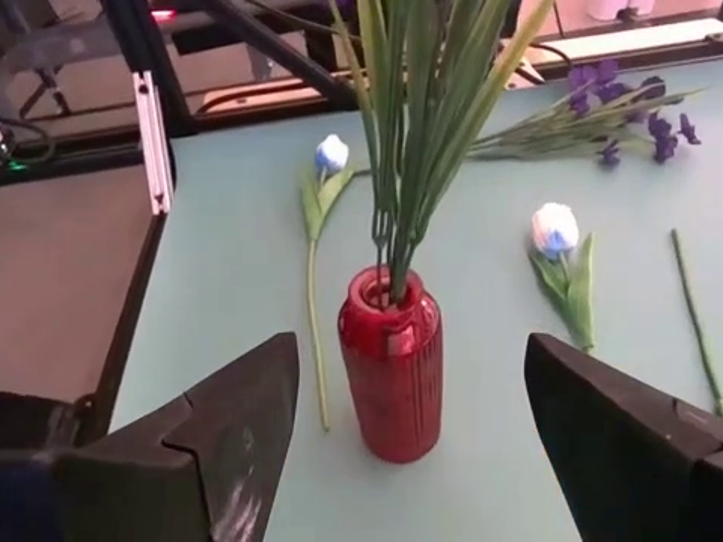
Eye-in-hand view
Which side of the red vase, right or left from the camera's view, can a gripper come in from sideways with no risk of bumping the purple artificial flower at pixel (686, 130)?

left

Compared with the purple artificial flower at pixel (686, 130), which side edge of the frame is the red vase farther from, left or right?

right

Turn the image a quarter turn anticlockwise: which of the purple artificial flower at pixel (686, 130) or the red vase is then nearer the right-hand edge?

the red vase

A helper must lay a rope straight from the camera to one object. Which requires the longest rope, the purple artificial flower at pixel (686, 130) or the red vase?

the purple artificial flower

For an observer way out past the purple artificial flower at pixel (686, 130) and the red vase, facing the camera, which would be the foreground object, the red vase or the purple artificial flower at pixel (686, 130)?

the purple artificial flower

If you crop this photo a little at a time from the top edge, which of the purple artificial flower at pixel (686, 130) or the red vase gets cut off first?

the purple artificial flower

